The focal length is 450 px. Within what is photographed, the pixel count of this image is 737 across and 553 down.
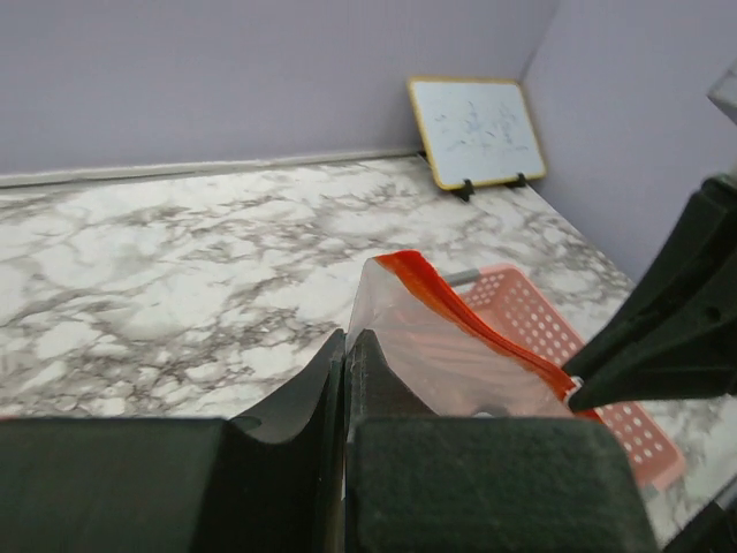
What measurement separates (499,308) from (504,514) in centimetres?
62.1

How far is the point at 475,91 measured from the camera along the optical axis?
2.875ft

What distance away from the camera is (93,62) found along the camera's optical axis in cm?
55.1

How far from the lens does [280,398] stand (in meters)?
0.09

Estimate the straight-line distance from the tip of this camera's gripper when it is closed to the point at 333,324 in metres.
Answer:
0.41

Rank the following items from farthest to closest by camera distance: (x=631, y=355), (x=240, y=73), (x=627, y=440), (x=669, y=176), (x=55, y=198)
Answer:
1. (x=669, y=176)
2. (x=240, y=73)
3. (x=55, y=198)
4. (x=627, y=440)
5. (x=631, y=355)

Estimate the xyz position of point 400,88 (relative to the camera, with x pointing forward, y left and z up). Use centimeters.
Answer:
(81.0, -4.9, 35.0)

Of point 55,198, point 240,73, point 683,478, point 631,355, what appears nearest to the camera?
point 631,355

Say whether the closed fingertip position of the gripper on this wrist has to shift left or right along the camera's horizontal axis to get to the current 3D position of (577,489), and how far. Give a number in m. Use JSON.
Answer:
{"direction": "right", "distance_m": 0.021}

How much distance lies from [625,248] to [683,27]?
0.36 m

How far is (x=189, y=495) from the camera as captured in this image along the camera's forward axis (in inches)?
1.17

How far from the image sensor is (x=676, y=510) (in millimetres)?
502

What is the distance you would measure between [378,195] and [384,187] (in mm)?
30

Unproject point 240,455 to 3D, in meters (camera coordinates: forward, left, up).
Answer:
(0.036, 0.011, -0.014)

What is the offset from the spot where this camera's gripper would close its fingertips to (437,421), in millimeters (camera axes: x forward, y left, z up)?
(-116, -12, 8)

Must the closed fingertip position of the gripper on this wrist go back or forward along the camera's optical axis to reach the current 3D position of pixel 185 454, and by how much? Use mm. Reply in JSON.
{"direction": "back", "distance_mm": 118}

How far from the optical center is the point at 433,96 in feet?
2.69

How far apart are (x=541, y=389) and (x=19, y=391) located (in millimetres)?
452

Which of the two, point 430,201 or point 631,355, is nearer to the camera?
point 631,355

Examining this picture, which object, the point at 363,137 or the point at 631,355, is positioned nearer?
the point at 631,355

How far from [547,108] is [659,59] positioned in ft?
0.71

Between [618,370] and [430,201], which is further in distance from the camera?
[430,201]

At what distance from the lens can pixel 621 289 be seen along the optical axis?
766 millimetres

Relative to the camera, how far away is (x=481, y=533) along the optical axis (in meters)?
0.03

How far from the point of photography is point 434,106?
0.82 m

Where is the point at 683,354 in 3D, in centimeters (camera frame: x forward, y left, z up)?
(22.0, -15.3, -3.5)

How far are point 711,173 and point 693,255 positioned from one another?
0.64 metres
